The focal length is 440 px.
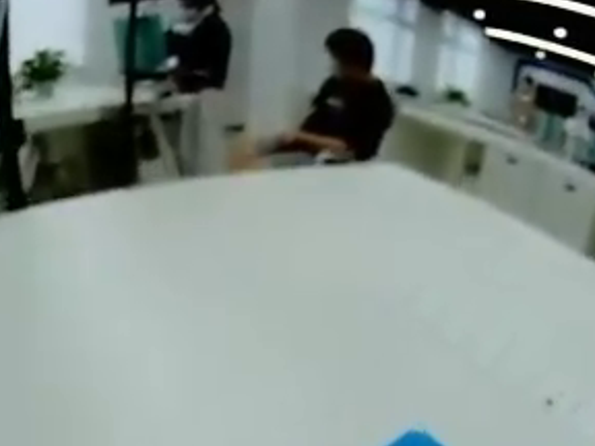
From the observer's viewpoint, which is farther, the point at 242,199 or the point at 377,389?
the point at 242,199

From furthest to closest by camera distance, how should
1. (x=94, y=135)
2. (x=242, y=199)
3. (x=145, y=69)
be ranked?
(x=94, y=135) > (x=145, y=69) > (x=242, y=199)

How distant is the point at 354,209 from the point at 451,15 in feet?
18.631

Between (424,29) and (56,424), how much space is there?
594.8cm

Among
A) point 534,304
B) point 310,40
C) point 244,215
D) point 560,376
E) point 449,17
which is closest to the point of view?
point 560,376

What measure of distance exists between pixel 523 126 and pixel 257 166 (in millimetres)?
3917

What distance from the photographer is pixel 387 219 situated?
0.756 meters

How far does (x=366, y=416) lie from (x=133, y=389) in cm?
18.9

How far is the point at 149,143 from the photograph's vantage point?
2222mm

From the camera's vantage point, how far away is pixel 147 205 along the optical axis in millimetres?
676

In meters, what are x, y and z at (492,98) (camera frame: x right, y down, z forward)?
(2.889, -1.961, 5.878)

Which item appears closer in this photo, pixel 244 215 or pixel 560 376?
pixel 560 376

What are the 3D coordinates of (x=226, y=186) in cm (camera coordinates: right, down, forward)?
(-12.9, -6.8, 80.1)

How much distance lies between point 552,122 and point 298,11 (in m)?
3.021

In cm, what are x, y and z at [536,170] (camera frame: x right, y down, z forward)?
(139.7, -37.6, 229.9)

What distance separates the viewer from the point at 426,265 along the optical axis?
1.984ft

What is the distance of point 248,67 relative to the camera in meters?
4.406

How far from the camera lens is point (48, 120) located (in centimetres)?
179.3

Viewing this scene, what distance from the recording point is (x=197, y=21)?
7.413ft

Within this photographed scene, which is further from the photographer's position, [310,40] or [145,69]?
[310,40]

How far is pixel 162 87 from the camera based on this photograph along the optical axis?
89.30 inches

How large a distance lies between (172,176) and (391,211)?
1696mm

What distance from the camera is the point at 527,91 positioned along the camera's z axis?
14.855 ft
